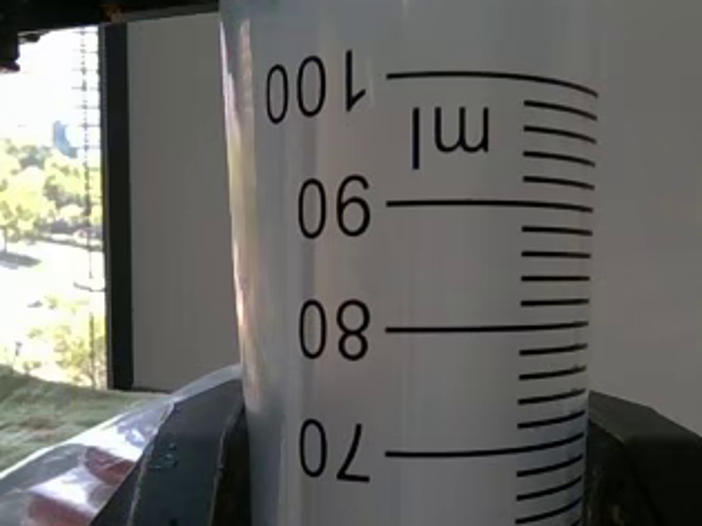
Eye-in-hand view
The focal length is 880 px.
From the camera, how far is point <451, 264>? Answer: Approx. 0.071 m
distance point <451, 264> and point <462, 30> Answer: Approx. 0.018 m
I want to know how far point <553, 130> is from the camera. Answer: Approx. 0.073 m
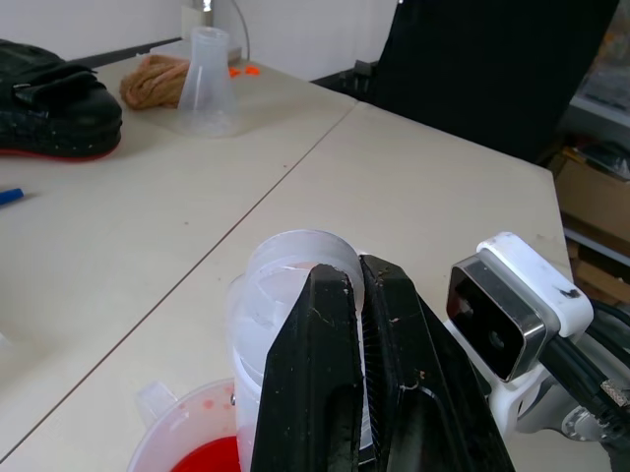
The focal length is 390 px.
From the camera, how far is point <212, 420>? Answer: Approx. 0.202 m
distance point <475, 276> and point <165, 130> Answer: Approx. 0.496 m
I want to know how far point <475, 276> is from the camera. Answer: Approx. 0.150 m
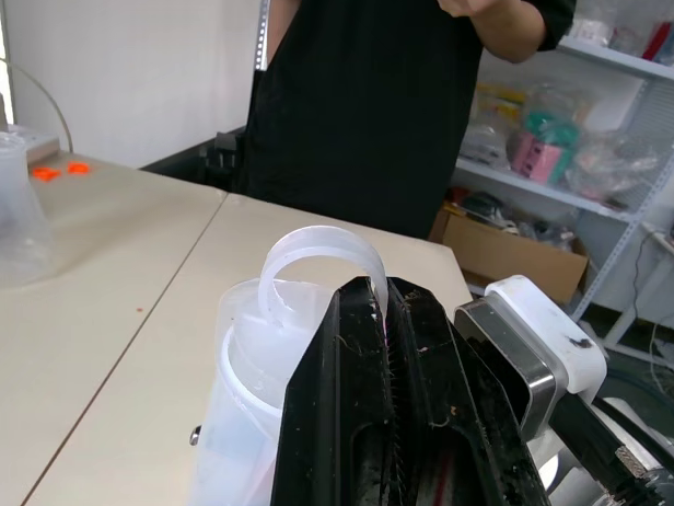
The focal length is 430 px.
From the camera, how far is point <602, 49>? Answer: Approx. 1.336 m
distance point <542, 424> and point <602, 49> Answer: Approx. 1.582 m
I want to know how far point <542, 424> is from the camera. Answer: Approx. 0.130 m
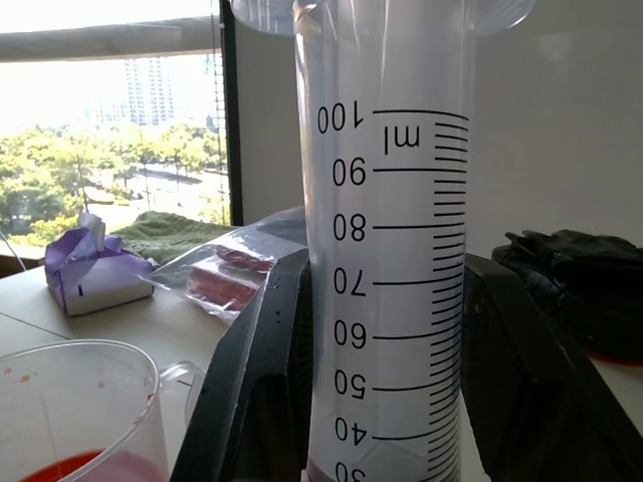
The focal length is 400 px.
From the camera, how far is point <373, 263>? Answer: Approx. 0.071 m
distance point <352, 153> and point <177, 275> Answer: Approx. 0.441 m
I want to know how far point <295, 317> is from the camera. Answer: Approx. 0.068 m
